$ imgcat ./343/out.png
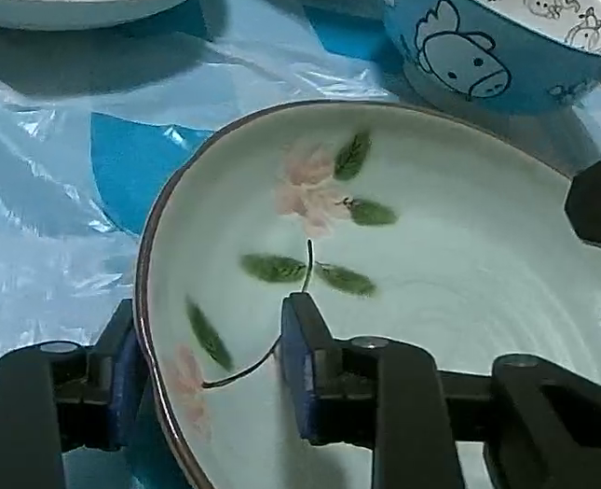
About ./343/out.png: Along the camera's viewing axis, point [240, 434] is 15.5cm out.
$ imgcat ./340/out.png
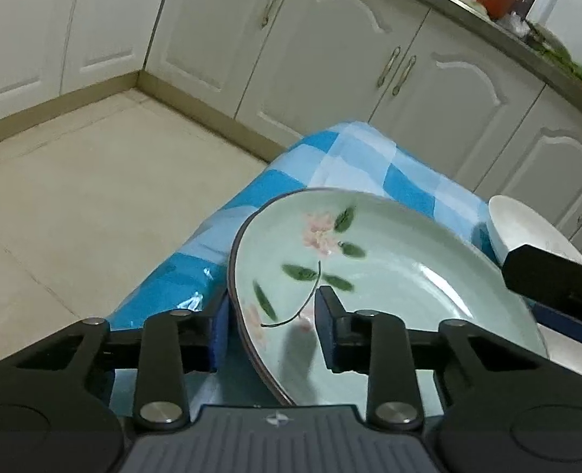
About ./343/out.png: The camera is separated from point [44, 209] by 19.8cm.
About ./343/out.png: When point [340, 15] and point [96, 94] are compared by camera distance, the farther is point [340, 15].
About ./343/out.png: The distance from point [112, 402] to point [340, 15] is 27.0cm.
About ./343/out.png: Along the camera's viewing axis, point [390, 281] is 21.0cm out.
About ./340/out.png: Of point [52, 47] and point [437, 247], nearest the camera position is point [437, 247].
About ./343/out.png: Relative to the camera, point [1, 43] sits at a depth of 23.9cm.
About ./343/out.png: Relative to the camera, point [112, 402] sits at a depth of 10.2cm.
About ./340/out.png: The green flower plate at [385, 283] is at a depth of 21.2cm.
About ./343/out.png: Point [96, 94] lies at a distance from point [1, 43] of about 4.6cm.
